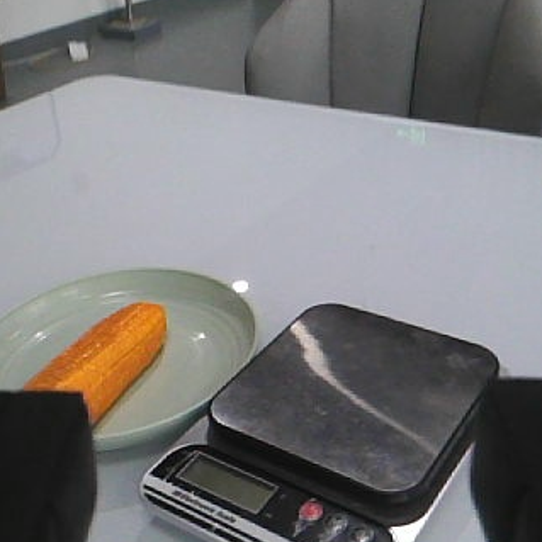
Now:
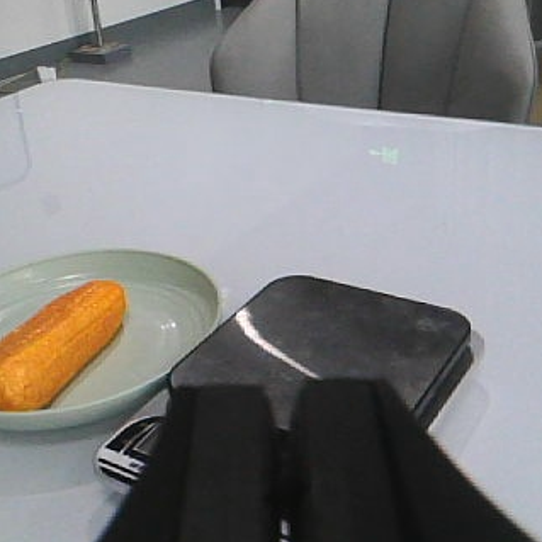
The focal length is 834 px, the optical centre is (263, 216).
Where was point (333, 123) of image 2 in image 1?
[366, 131]
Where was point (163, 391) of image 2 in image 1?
[204, 418]
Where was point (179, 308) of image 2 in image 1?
[216, 329]
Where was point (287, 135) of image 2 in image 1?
[321, 143]
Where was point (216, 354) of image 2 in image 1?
[254, 384]
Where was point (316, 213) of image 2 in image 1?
[349, 229]
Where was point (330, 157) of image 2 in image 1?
[362, 168]
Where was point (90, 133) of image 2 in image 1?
[128, 135]
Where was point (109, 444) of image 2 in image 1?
[153, 471]
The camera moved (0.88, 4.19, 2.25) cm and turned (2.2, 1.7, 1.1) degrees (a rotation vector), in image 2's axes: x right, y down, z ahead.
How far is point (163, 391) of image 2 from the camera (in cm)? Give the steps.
Match in image 1: (204, 418)
Lens distortion: small
With the camera's turn undone = (204, 418) rotated by (-2.2, -1.7, -1.1) degrees = (183, 454)
Disparity in y = 454 − 391 = 63 px
Pixels from centre = 454 − 216 = 238 px
Depth = (focal length × move down − pixels from centre × move ahead) / disparity = (834 × 4.19 − 238 × 2.25) / 63 = (3494.46 − 535.5) / 63 = 2958.96 / 63 = 47.0 cm
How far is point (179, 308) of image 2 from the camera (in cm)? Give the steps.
Match in image 1: (216, 329)
Lens distortion: small
With the camera's turn undone = (216, 329) rotated by (-2.2, -1.7, -1.1) degrees = (193, 363)
Disparity in y = 363 − 308 = 55 px
Pixels from centre = 363 − 216 = 147 px
Depth = (focal length × move down − pixels from centre × move ahead) / disparity = (834 × 4.19 − 147 × 2.25) / 55 = (3494.46 − 330.75) / 55 = 3163.71 / 55 = 57.5 cm
